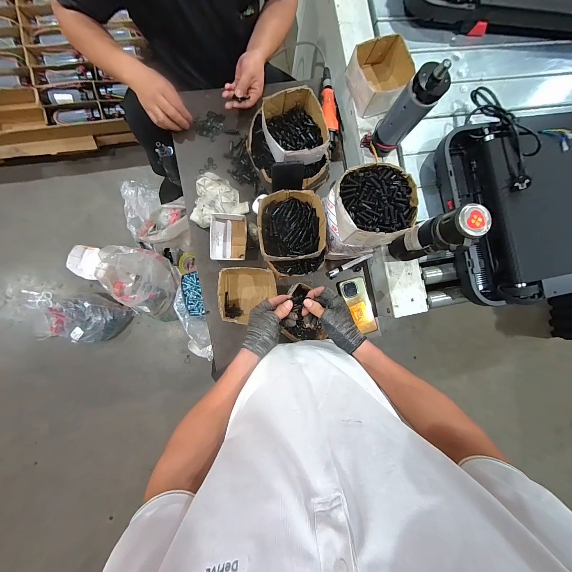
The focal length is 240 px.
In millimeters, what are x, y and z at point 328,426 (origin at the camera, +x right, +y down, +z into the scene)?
(51, 169, 291)

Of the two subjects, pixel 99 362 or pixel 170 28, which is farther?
pixel 99 362

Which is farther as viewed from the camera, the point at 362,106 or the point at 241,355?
the point at 362,106

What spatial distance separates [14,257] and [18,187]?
13.52 inches

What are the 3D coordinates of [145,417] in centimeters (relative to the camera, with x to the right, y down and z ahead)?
(-73.0, 68.3, 126.3)

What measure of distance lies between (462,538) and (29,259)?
71.66 inches

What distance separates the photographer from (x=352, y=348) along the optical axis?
459mm

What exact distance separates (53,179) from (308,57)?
1.325 m

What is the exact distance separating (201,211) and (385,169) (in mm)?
457

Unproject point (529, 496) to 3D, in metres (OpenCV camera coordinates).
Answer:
(0.240, 0.207, 0.239)

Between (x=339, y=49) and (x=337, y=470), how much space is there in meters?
0.972

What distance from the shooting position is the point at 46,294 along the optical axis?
103.2 cm

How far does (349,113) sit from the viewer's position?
0.705 metres

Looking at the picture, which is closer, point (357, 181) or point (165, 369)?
point (357, 181)

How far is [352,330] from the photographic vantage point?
463 millimetres

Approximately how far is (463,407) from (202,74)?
2.065m

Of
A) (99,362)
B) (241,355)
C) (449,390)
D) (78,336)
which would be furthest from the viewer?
(449,390)

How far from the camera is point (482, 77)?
0.724 metres

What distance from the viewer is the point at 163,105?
62.0cm

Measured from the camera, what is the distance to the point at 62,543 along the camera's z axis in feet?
3.683

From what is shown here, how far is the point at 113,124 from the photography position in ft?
3.888

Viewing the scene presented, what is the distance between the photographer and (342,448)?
10.31 inches

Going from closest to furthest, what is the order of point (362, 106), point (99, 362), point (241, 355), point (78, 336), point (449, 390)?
point (241, 355), point (362, 106), point (78, 336), point (99, 362), point (449, 390)
